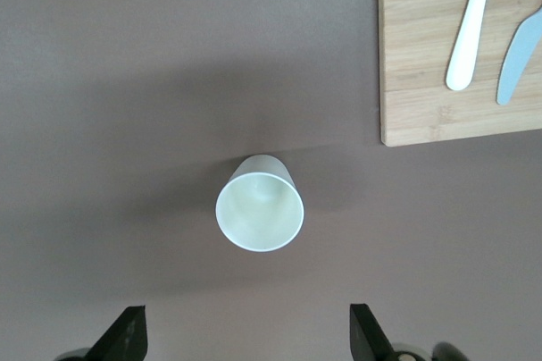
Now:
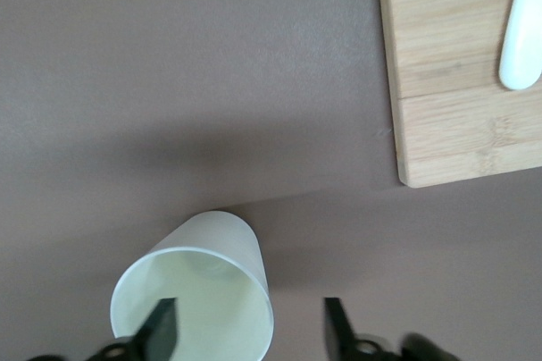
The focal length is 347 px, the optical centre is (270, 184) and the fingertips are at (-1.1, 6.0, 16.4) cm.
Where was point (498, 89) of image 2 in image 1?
[445, 89]
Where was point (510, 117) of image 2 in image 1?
[451, 106]
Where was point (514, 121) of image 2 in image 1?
[454, 108]
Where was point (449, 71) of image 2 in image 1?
[416, 75]
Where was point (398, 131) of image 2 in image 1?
[382, 111]
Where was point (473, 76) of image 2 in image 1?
[431, 79]
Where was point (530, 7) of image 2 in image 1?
[467, 41]
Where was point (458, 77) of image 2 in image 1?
[421, 80]
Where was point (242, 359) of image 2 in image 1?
[285, 234]
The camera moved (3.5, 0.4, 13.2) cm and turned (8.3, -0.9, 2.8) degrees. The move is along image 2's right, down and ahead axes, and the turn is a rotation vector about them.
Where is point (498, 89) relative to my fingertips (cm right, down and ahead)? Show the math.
Same point in image 1: (445, 89)
Lens distortion: small
With the camera's turn undone = (445, 89) rotated by (-8.3, 0.9, -2.8) degrees = (443, 133)
Shift in x = 443 - 498 = -55 px
Pixels from centre = 443 - 270 = 173 px
Depth = (focal length · move right - pixels from centre · move ahead) / shift = (347 · 3.5 - 173 · 13.2) / (-55) = (1214.5 - 2283.6) / (-55) = -1069.1 / (-55) = 19.4 cm
Right of the camera ≈ 12.9 cm
Down from the camera ≈ -5.4 cm
Offset = (right, down, depth) - fingertips = (12.9, -5.4, 19.4) - (-1.1, 6.0, 16.4) = (14.0, -11.4, 3.0) cm
Between the fingers? no
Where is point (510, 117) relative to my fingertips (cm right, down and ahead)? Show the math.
Same point in image 1: (451, 106)
Lens distortion: small
With the camera's turn undone = (451, 106) rotated by (-8.3, 0.9, -2.8) degrees = (451, 148)
Shift in x = 451 - 510 = -59 px
Pixels from centre = 451 - 270 = 181 px
Depth = (focal length · move right - pixels from centre · move ahead) / shift = (347 · 3.5 - 181 · 13.2) / (-59) = (1214.5 - 2389.2) / (-59) = -1174.7 / (-59) = 19.9 cm
Right of the camera ≈ 13.9 cm
Down from the camera ≈ -3.9 cm
Offset = (right, down, depth) - fingertips = (13.9, -3.9, 19.9) - (-1.1, 6.0, 16.4) = (15.0, -9.9, 3.5) cm
Between the fingers? no
